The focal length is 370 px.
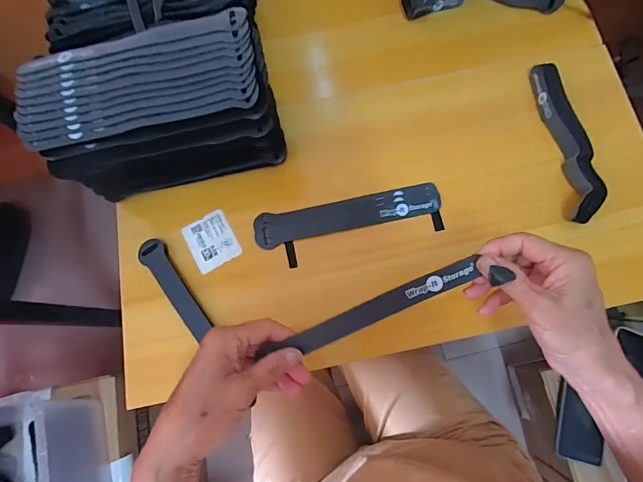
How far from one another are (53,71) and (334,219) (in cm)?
28.1

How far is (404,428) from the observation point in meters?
0.433

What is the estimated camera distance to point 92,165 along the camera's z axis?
0.372 m

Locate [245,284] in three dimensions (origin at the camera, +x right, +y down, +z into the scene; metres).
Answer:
(-0.078, 0.045, 0.401)

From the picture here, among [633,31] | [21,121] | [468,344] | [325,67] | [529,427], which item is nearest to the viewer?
[21,121]

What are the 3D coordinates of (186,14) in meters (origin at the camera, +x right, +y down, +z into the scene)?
(-0.138, -0.234, 0.399)

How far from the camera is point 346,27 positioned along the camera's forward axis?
49.9 cm

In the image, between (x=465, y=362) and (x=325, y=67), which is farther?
(x=465, y=362)

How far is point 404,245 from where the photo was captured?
39.0cm

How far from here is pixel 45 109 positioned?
1.099 ft

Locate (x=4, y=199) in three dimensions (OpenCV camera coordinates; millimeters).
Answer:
(-804, -105, 1021)

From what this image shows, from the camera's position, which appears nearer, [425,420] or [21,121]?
[21,121]

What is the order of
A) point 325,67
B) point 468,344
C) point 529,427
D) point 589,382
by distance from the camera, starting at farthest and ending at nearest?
point 468,344
point 529,427
point 325,67
point 589,382

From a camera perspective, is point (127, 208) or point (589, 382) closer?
point (589, 382)

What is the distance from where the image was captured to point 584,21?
1.415 feet

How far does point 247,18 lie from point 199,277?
0.838ft

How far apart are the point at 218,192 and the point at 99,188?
15.5 cm

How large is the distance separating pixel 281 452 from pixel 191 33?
44.7cm

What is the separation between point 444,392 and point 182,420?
30.7 centimetres

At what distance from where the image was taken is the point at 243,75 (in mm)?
324

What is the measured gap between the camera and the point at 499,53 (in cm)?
46.0

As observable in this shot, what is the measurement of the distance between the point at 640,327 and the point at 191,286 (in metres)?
0.929

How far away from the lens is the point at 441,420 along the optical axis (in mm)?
422
